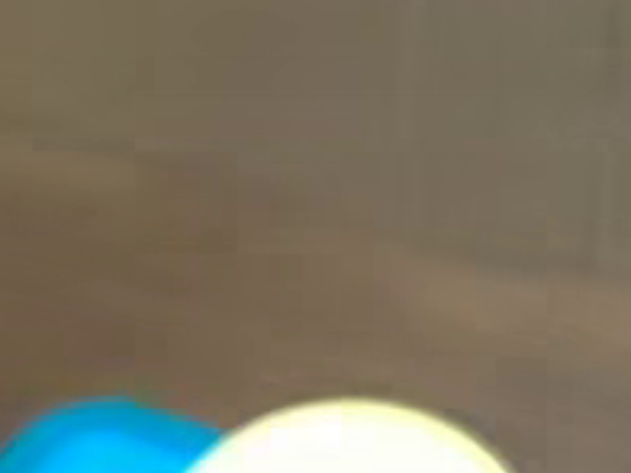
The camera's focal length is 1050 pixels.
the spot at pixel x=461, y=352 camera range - 68cm
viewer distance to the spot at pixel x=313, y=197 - 83cm
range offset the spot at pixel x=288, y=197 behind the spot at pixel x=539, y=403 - 20cm
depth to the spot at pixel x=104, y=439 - 62cm
